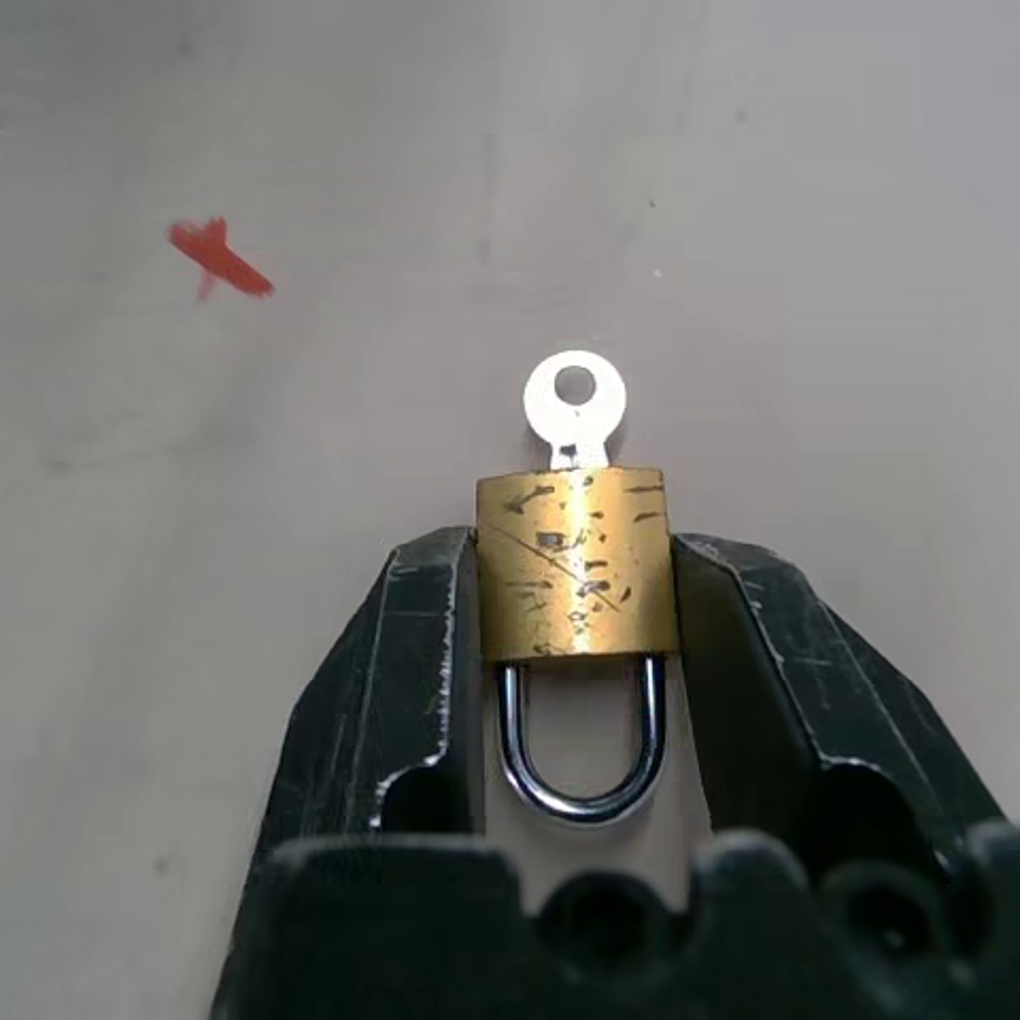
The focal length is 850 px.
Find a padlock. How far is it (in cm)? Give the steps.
Pixel: (574, 542)
Opposite edges: (561, 354), (592, 822)
Size in pixels = √((592 − 561)² + (822 − 354)²) = 469 px
Actual size ≈ 5.5 cm
Distance from the camera = focal length × actual size ÷ size in pixels = 850 × 5.5 ÷ 469 = 10.0 cm
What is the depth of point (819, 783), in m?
0.06
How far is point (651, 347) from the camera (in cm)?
10.9
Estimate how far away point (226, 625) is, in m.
0.09
